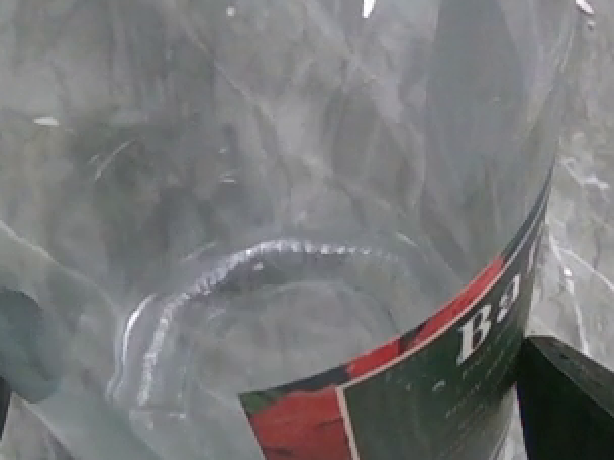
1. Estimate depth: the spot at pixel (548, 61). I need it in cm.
26 centimetres
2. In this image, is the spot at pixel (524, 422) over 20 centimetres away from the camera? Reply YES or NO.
NO
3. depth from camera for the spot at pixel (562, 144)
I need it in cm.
28 centimetres
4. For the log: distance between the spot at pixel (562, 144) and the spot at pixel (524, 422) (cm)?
15 centimetres
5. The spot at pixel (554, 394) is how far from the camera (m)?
0.13 metres
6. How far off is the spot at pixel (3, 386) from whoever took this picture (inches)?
6 inches
